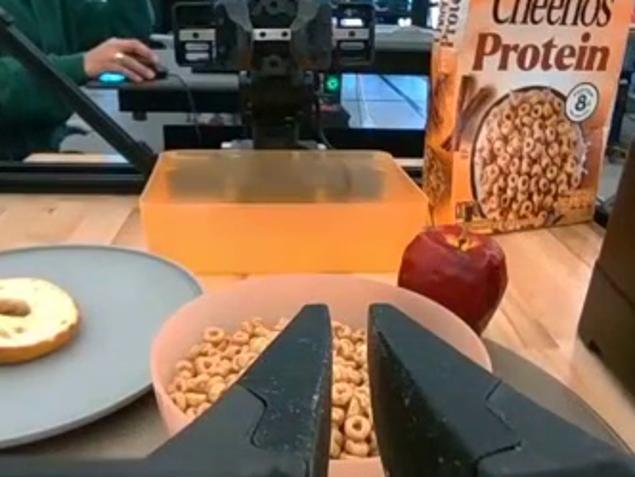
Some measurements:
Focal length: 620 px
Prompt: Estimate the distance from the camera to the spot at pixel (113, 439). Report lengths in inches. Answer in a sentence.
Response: The spot at pixel (113, 439) sits about 13.5 inches away.

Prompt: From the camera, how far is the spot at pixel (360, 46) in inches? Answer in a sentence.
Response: That's 23.2 inches.

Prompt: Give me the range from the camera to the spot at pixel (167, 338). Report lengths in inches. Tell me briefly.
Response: Depth: 13.6 inches.

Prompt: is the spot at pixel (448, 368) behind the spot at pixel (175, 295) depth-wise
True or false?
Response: false

